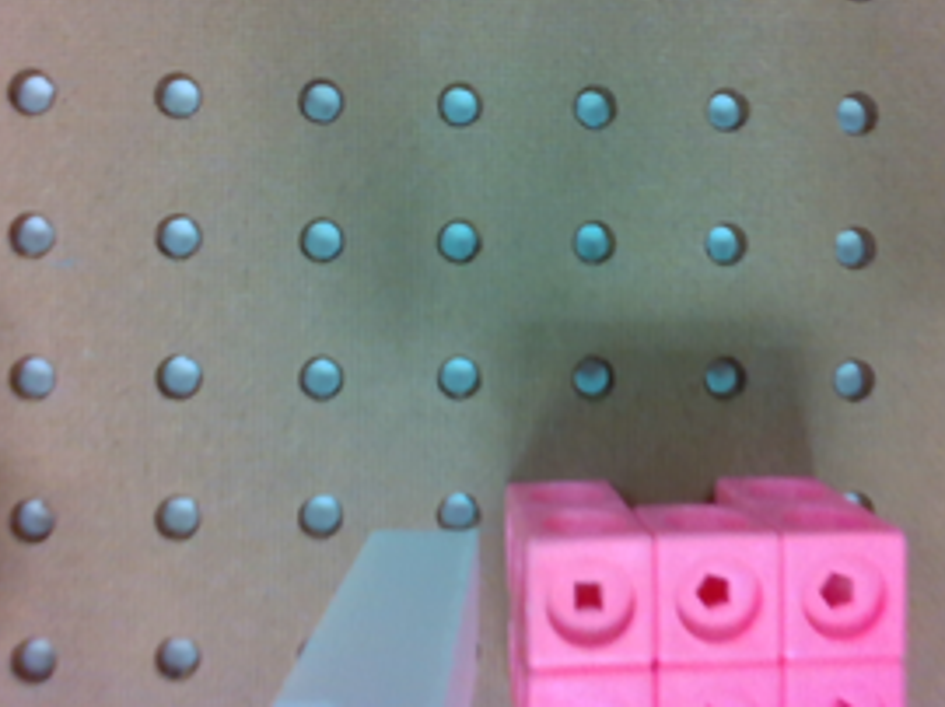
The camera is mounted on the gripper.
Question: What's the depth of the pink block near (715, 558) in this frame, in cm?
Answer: 16.5 cm

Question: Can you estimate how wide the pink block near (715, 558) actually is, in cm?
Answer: 1.9 cm

